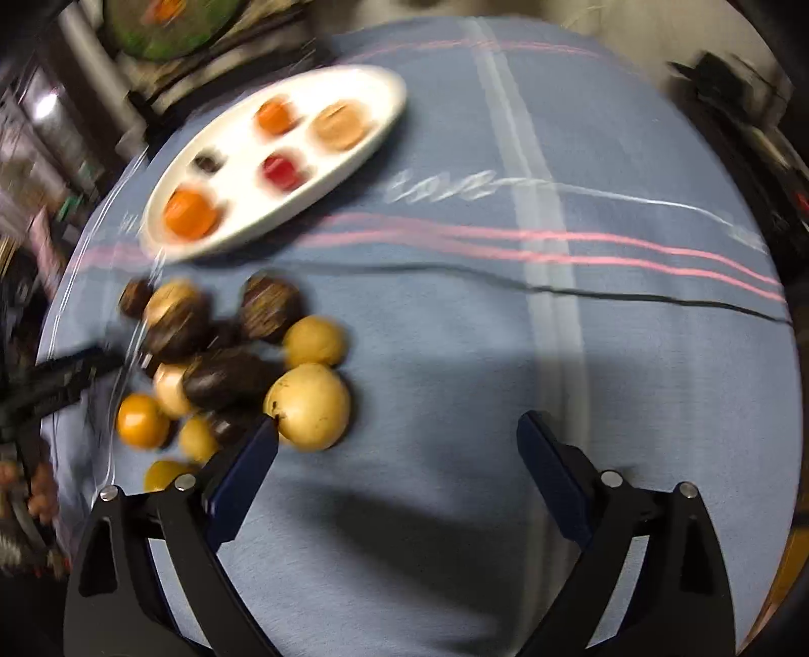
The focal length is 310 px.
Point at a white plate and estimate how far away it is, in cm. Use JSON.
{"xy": [254, 203], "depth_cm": 20.5}
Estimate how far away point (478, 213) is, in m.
0.164
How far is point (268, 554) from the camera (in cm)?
11.6
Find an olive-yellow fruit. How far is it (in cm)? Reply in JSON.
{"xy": [313, 338], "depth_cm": 13.9}
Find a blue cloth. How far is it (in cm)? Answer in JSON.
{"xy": [532, 162], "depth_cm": 16.7}
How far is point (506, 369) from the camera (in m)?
0.129
